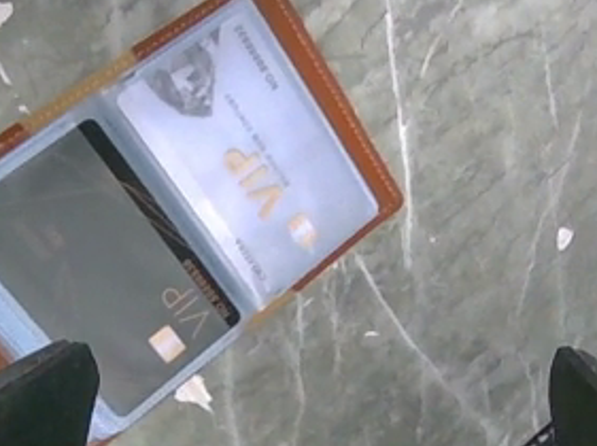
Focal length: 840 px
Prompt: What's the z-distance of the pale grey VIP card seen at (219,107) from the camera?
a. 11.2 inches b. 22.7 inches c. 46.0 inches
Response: a

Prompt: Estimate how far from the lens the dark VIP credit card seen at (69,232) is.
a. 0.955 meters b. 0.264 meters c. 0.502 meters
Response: b

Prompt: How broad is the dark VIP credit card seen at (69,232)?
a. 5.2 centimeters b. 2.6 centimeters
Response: a

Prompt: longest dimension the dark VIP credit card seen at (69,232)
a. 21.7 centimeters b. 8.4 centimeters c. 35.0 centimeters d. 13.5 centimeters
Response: b

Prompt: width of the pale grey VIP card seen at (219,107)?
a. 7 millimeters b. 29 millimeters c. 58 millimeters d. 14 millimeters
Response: c

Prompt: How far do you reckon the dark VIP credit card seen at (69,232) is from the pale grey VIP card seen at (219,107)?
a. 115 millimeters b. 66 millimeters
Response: b

